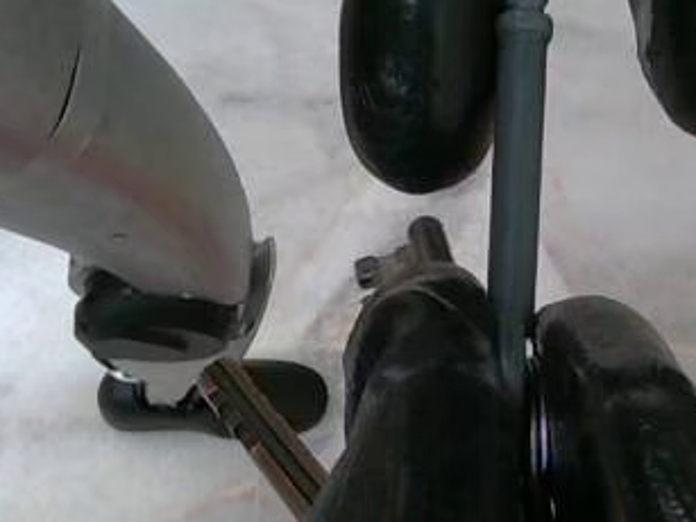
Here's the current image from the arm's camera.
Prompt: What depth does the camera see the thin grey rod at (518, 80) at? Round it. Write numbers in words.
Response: Ten centimetres

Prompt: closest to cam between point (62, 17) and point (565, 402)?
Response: Point (565, 402)

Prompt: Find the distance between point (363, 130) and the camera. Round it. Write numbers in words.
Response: Ten centimetres

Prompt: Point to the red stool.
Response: No red stool visible

